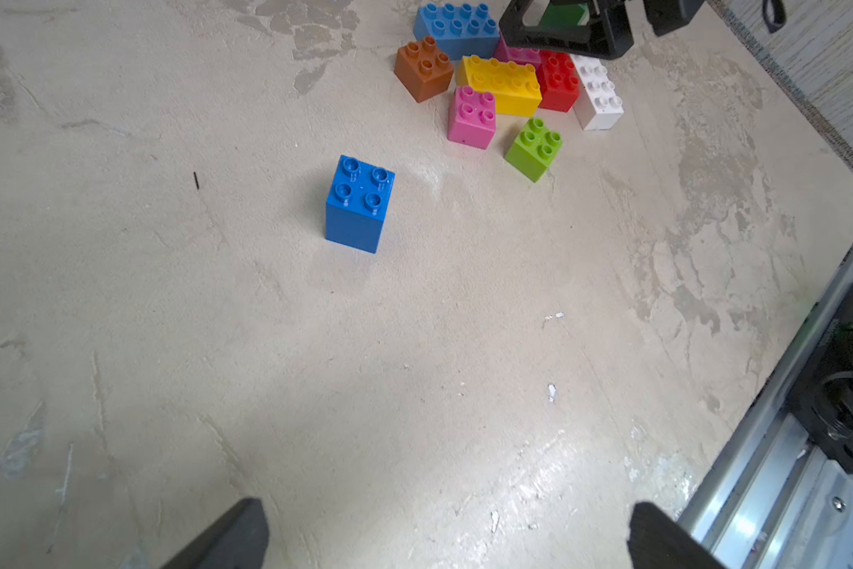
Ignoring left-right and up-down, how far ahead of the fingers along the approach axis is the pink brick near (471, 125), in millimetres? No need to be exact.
235 millimetres

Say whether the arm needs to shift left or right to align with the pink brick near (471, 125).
right

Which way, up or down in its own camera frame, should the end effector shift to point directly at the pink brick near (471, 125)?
up

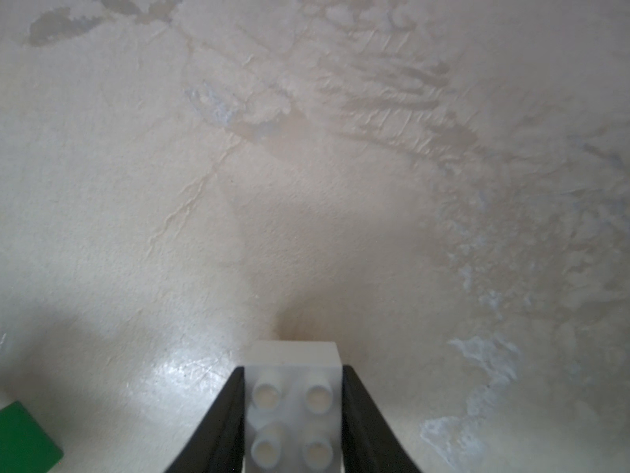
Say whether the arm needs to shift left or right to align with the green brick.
left

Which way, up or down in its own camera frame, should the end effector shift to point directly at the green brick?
down

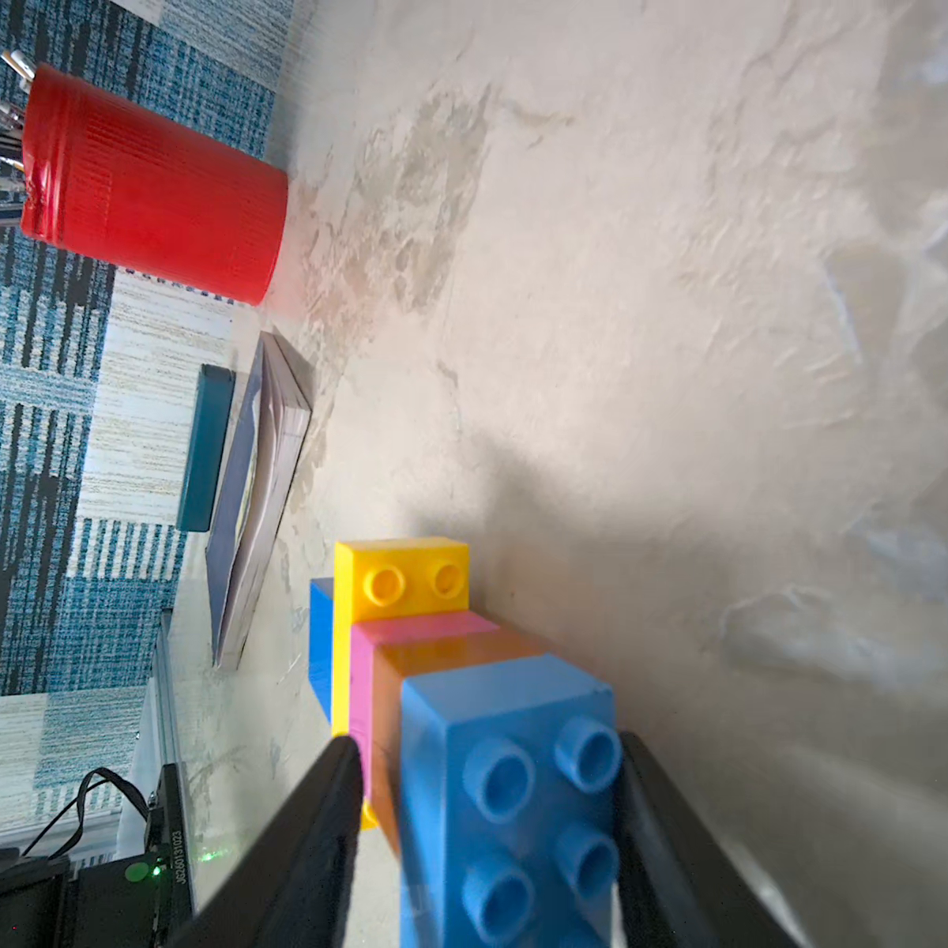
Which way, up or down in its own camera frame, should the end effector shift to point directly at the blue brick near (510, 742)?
up

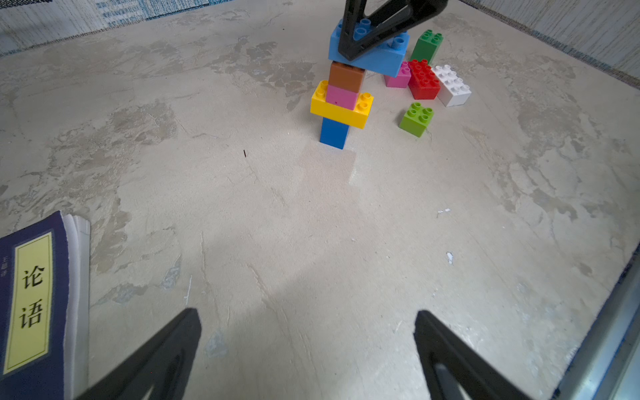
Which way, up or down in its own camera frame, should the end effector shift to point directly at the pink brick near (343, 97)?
up

